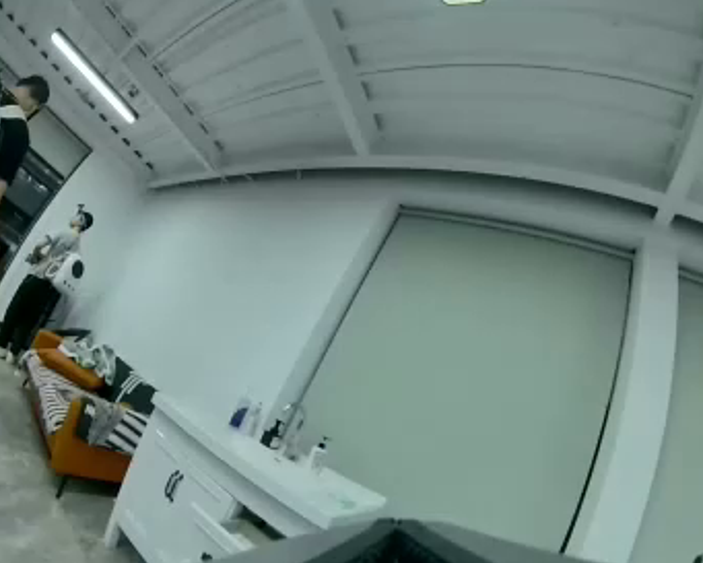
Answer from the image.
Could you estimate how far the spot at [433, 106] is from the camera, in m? 1.80
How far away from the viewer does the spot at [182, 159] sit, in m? 3.56
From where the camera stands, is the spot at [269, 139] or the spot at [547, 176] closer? spot at [547, 176]
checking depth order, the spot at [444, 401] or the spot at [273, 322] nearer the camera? spot at [444, 401]
